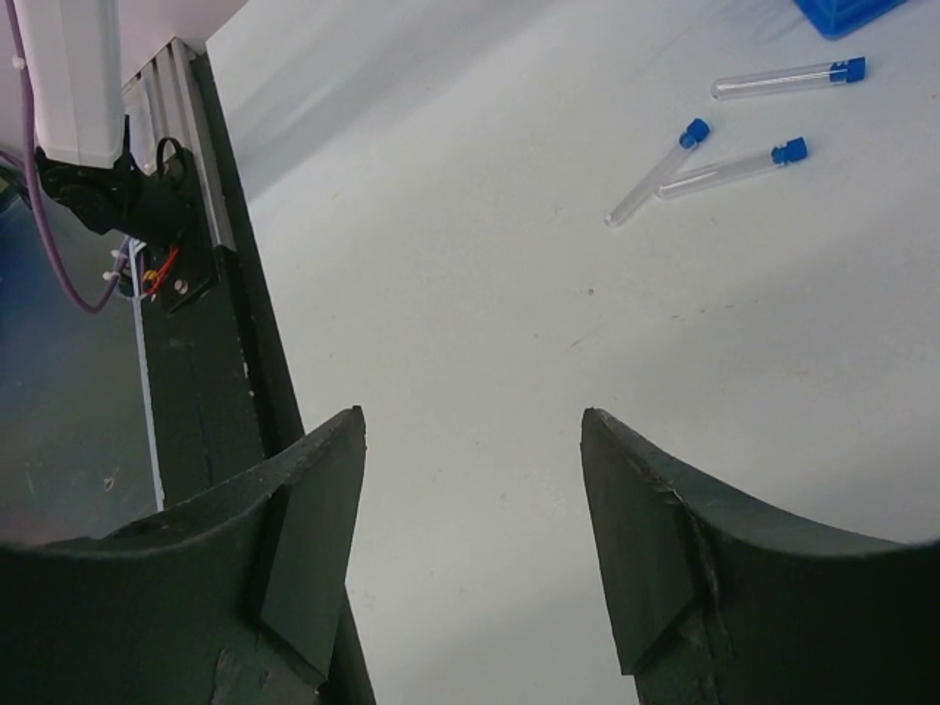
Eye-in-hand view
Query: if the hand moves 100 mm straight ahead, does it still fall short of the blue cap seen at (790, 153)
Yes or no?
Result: yes
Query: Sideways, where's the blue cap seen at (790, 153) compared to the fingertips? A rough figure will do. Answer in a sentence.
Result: The side-to-side move that centers the gripper on the blue cap seen at (790, 153) is 189 mm to the right.
